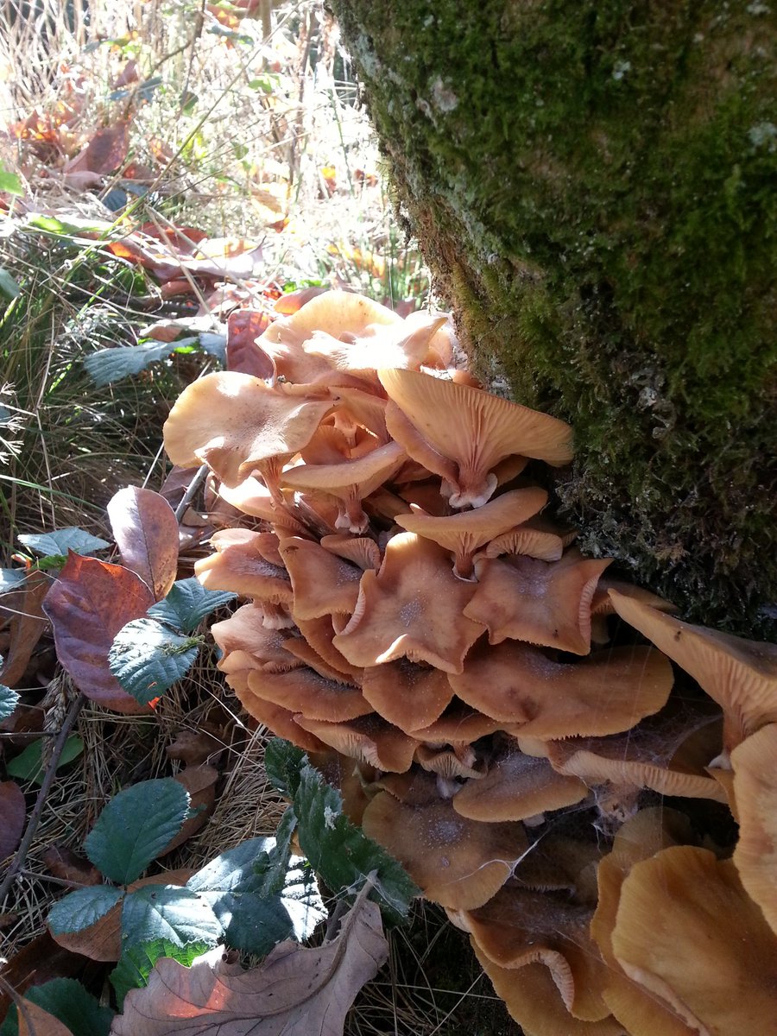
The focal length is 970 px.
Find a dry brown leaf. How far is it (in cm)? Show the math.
Position in the image: (146, 537)
Edges: (128, 486), (166, 596)
Size in pixels = sqrt((166 - 128)^2 + (596 - 486)^2) = 116 px
True size: about 5.6 cm
Distance from the camera = focal length * true size / size in pixels = 970 * 5.6 / 116 = 46.8 cm
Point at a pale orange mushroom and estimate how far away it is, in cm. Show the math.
Position in the image: (467, 432)
Edges: (388, 405), (565, 463)
Size in pixels = sqrt((565 - 388)^2 + (463 - 405)^2) = 186 px
True size: about 6.2 cm
Distance from the camera = focal length * true size / size in pixels = 970 * 6.2 / 186 = 32.3 cm
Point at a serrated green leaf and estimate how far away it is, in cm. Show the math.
Position in the image: (348, 849)
Edges: (296, 791), (406, 915)
Size in pixels = sqrt((406 - 296)^2 + (915 - 791)^2) = 166 px
True size: about 5.8 cm
Distance from the camera = focal length * true size / size in pixels = 970 * 5.8 / 166 = 33.9 cm
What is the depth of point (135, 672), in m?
0.399
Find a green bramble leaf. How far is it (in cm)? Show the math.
Position in the image: (135, 829)
Edges: (100, 870), (177, 781)
Size in pixels = sqrt((177 - 100)^2 + (870 - 781)^2) = 118 px
True size: about 4.7 cm
Distance from the camera = focal length * true size / size in pixels = 970 * 4.7 / 118 = 38.6 cm
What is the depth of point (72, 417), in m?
0.584
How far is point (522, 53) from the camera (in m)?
0.277
